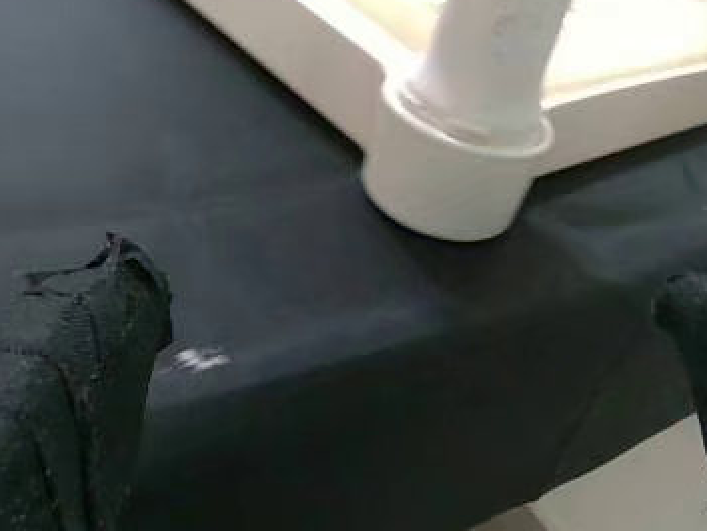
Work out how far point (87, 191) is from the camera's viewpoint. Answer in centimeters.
20.1 cm
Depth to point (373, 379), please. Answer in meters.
0.186 m
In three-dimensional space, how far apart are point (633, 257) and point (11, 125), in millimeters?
181 mm
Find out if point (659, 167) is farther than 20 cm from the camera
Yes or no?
Yes
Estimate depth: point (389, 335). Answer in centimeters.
18.7 cm
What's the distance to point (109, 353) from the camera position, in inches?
3.3 in
